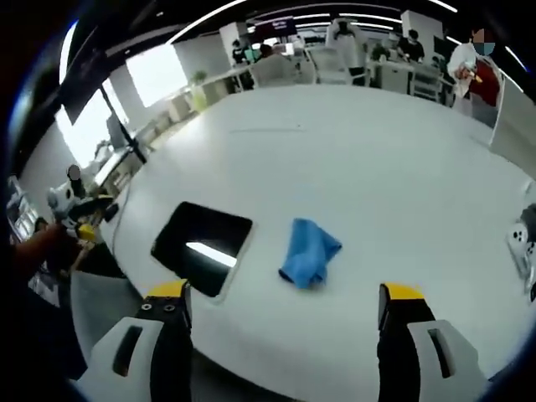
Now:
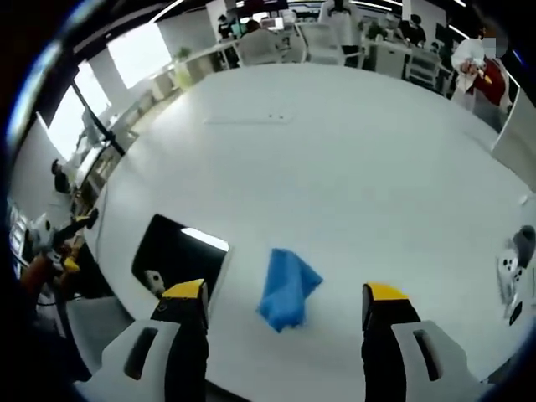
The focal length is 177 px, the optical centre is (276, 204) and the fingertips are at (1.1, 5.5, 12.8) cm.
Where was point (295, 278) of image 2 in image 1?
[315, 242]
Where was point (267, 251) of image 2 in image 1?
[289, 223]
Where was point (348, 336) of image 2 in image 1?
[367, 297]
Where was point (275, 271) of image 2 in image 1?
[297, 237]
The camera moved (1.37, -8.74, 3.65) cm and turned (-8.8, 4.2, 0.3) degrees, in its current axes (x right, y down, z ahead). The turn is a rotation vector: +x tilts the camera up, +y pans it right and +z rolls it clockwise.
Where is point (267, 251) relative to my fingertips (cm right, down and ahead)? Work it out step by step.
Same point in image 1: (289, 223)
Lens distortion: small
Corrected for the turn = (289, 223) rotated by (8.8, -4.2, -0.3) degrees = (276, 196)
Parallax in y = 196 - 251 = -55 px
Pixels from centre = 196 - 204 = -8 px
Depth = (focal length * move down - pixels from centre * move ahead) / parallax = (177 * (-8.74) - (-8) * 3.65) / (-55) = (-1546.98 - (-29.2)) / (-55) = -1517.78 / (-55) = 27.6 cm
Right of the camera: about -1.4 cm
Down from the camera: about 7.5 cm
From the fingertips = (right, down, depth) - fingertips = (-1.4, 7.5, 27.6) - (1.1, 5.5, 12.8) = (-2.5, 2.0, 14.8) cm
Would the fingertips close on that exact spot? no
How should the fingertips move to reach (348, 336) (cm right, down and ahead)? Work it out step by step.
Same point in image 1: (367, 297)
Lens distortion: too large to triangulate
Depth: about 18.8 cm
Right of the camera: about 10.5 cm
Down from the camera: about 19.1 cm
From the fingertips = (right, down, depth) - fingertips = (10.5, 19.1, 18.8) - (1.1, 5.5, 12.8) = (9.4, 13.6, 6.0) cm
Would the fingertips close on that exact spot? no
